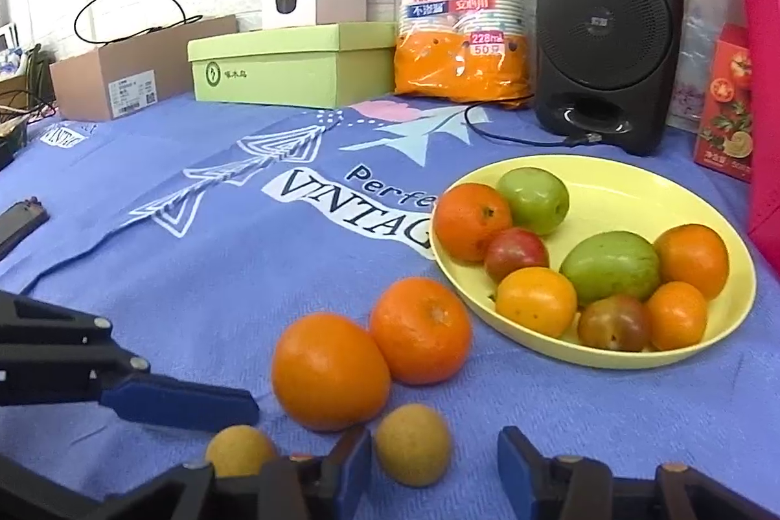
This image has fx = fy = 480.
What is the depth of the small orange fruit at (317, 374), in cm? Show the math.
Actual size ≈ 4.1 cm
Endpoints: (273, 389), (382, 353)
Size in the image = √((382 − 273)² + (389 − 353)²) = 115 px
Depth = focal length × actual size ÷ size in the image = 480 × 4.1 ÷ 115 = 17.1 cm
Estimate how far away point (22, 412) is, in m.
0.168
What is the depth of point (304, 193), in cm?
32.0
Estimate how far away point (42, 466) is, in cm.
14.8
